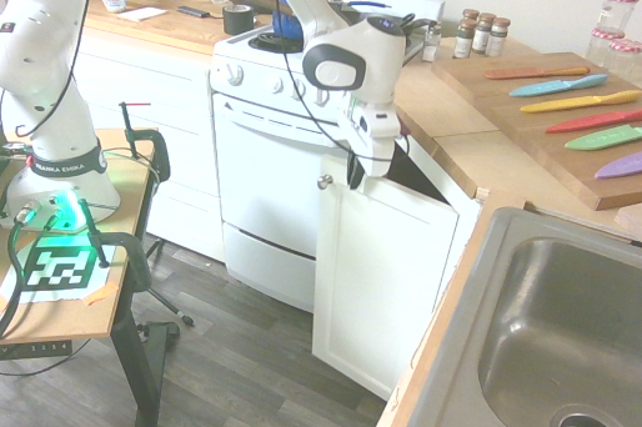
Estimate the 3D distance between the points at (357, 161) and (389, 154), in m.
0.103
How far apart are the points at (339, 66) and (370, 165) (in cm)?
18.5
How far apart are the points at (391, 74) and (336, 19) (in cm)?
15.5
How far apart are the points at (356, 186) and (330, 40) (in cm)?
32.8
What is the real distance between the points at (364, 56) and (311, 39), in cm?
9.8
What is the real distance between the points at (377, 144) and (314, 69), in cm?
17.2
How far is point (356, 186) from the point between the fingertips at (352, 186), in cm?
1.0
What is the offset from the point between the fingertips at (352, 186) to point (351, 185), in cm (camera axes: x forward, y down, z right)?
-1.5, -0.2, -0.4
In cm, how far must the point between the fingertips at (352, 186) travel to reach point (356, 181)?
2.3
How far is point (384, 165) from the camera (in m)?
0.903
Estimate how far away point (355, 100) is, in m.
0.887
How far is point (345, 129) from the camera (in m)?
1.008
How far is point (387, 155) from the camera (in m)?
0.893
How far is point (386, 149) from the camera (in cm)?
88.6
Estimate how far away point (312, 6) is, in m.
0.879
